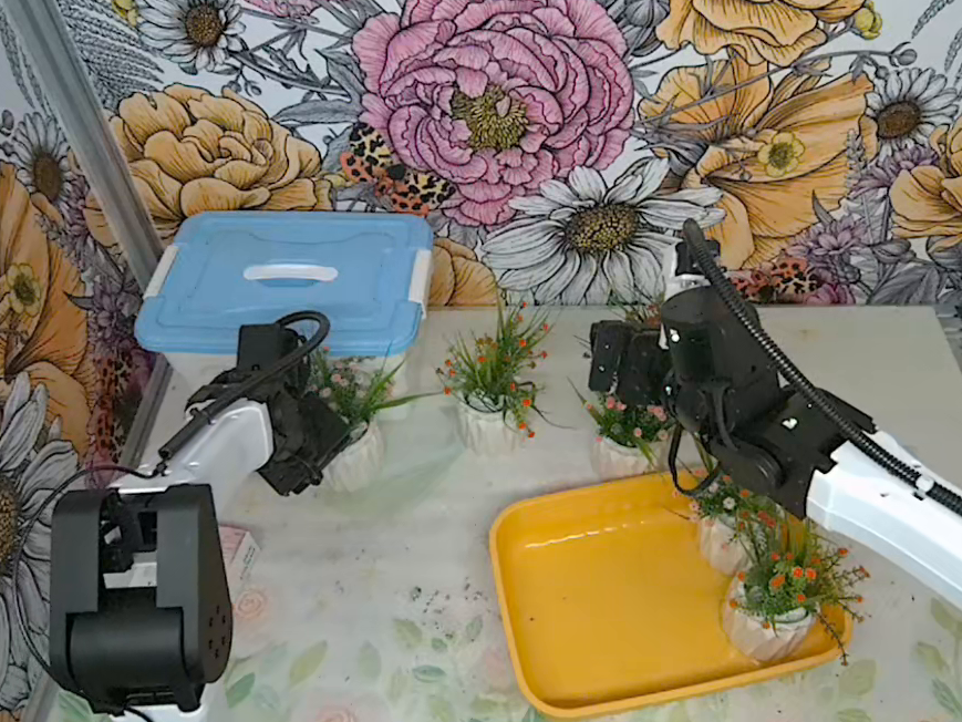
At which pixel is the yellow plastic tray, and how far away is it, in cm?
(609, 599), 94.7 cm
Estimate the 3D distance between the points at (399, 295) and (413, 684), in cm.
44.3
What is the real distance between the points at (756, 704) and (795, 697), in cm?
4.5
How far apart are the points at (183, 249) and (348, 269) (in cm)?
21.7
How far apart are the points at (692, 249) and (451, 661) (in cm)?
50.8
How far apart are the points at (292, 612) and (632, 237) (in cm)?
66.7
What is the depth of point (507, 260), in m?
1.220
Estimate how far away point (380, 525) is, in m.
1.016
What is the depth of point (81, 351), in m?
1.037
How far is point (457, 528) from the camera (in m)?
1.012
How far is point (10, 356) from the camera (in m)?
0.894
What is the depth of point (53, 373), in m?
0.976
